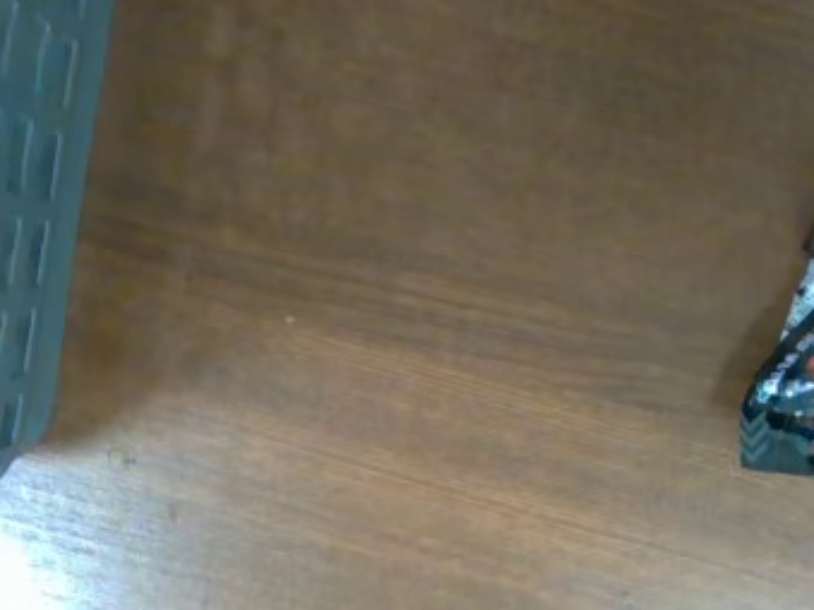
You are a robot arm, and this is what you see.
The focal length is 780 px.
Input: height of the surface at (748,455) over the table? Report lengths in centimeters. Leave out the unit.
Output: 1.6
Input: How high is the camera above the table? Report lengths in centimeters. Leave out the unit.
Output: 36.1
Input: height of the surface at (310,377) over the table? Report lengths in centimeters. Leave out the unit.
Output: 0.0
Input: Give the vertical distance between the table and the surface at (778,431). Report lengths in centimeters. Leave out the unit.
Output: 1.7
